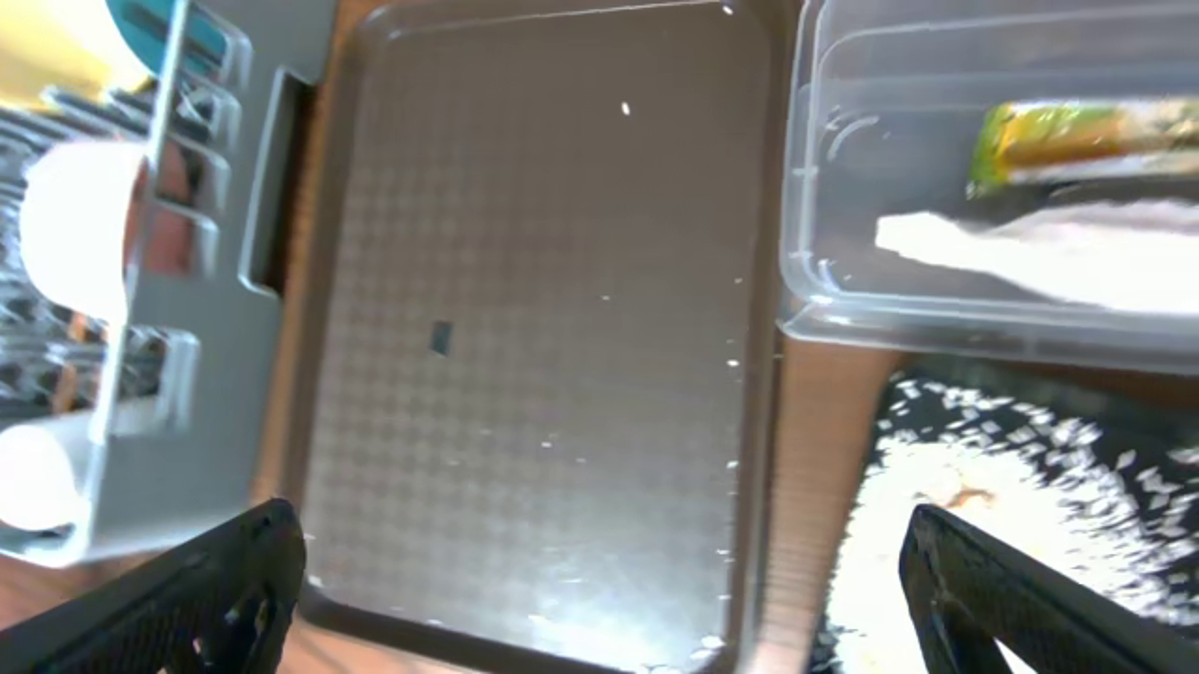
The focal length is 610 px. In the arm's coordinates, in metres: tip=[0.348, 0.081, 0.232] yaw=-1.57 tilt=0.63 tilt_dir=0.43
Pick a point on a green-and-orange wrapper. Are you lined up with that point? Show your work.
Green-and-orange wrapper: pixel (1059, 139)
Where the gripper would land if lowered straight down: (727, 462)
Gap right in the picture ≈ 0.151 m
Gap up in the picture ≈ 0.146 m
Picture right, in the arm's axes = (cos(yaw), sin(yaw)) = (cos(-1.57), sin(-1.57)) = (0.001, -1.000)
Picture up, in the arm's axes = (-sin(yaw), cos(yaw)) = (1.000, 0.001)
Move = gap right × picture right + gap up × picture up = 0.151 × (0.001, -1.000) + 0.146 × (1.000, 0.001) = (0.146, -0.151) m
New position = tip + move = (0.348, 0.081) + (0.146, -0.151) = (0.494, -0.070) m
Distance to move = √(0.146² + (-0.151)²) = 0.210 m
Lined up (within 0.02 m)? 0.210 ≥ 0.02, so no
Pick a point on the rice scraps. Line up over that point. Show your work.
Rice scraps: pixel (975, 506)
Where the gripper would land if lowered straight down: (727, 462)
Gap right in the picture ≈ 0.114 m
Gap up in the picture ≈ -0.018 m
Picture right, in the arm's axes = (cos(yaw), sin(yaw)) = (cos(-1.57), sin(-1.57)) = (0.001, -1.000)
Picture up, in the arm's axes = (-sin(yaw), cos(yaw)) = (1.000, 0.001)
Move = gap right × picture right + gap up × picture up = 0.114 × (0.001, -1.000) + (-0.018) × (1.000, 0.001) = (-0.018, -0.114) m
New position = tip + move = (0.348, 0.081) + (-0.018, -0.114) = (0.330, -0.033) m
Distance to move = √((-0.018)² + (-0.114)²) = 0.115 m
Lined up before the move (within 0.02 m)? 0.115 ≥ 0.02, so no
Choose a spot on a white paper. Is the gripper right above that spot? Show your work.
White paper: pixel (1068, 253)
Where the gripper would land if lowered straight down: (727, 462)
Gap right in the picture ≈ 0.149 m
Gap up in the picture ≈ 0.093 m
Picture right, in the arm's axes = (cos(yaw), sin(yaw)) = (cos(-1.57), sin(-1.57)) = (0.001, -1.000)
Picture up, in the arm's axes = (-sin(yaw), cos(yaw)) = (1.000, 0.001)
Move = gap right × picture right + gap up × picture up = 0.149 × (0.001, -1.000) + 0.093 × (1.000, 0.001) = (0.093, -0.149) m
New position = tip + move = (0.348, 0.081) + (0.093, -0.149) = (0.441, -0.068) m
Distance to move = √(0.093² + (-0.149)²) = 0.176 m
Lined up (within 0.02 m)? 0.176 ≥ 0.02, so no
